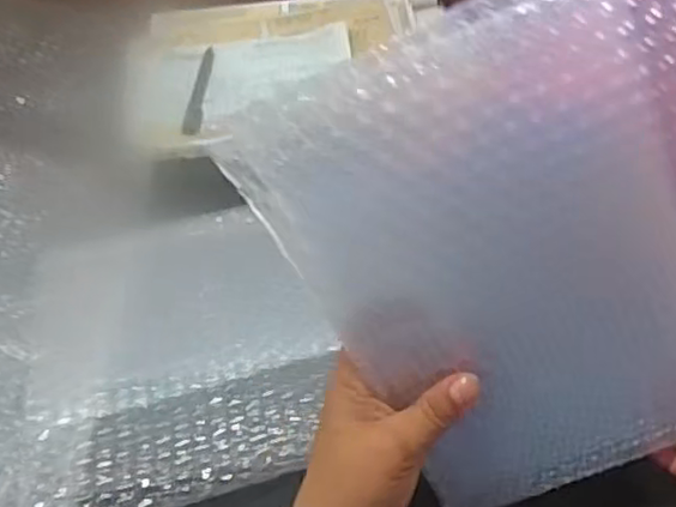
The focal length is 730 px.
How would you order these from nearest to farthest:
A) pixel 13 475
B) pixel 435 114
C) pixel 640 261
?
pixel 435 114
pixel 640 261
pixel 13 475

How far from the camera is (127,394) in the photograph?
524mm

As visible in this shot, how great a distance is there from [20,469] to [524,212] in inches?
13.64

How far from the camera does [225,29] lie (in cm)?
86.9

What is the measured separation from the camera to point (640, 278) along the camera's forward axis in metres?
0.338

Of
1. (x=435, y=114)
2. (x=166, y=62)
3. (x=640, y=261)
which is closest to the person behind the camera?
(x=435, y=114)

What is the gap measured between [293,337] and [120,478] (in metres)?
0.130

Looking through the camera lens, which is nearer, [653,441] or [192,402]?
[653,441]

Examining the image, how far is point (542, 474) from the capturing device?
1.283 ft

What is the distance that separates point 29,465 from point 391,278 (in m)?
0.275

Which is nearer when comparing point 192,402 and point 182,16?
point 192,402

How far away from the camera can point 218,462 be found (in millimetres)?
478

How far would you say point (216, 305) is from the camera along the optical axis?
1.853ft

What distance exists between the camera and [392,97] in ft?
0.985

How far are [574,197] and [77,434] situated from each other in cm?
35.3

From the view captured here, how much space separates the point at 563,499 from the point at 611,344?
11.9 centimetres

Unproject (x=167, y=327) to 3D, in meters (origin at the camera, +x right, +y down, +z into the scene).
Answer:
(-0.114, 0.051, 0.558)

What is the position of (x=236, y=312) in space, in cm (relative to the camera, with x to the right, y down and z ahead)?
(-6.7, 4.1, 55.4)

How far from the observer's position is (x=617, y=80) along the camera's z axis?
290 millimetres

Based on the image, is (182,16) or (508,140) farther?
(182,16)

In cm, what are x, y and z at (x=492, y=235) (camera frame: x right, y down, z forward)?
(7.1, -0.8, 33.2)

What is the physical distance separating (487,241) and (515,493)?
15.5cm

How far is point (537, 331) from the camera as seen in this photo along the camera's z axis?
1.169ft
